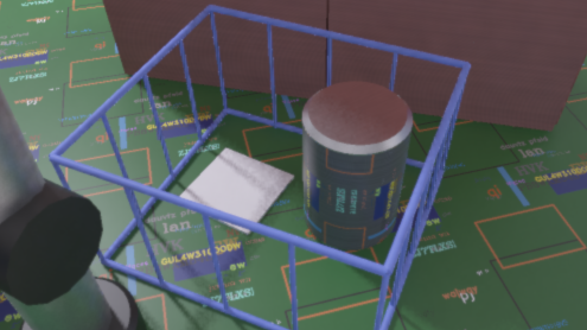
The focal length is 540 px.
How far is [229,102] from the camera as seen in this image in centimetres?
54.7

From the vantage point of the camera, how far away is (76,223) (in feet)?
0.875

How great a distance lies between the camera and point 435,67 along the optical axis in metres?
0.484

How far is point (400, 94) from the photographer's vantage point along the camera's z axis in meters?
0.514

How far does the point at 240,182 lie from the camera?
0.467 meters

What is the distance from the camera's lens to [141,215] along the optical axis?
1.447ft

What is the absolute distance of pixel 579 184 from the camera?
1.501 ft

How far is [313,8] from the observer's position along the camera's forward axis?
0.474m

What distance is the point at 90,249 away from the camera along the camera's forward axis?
11.12 inches
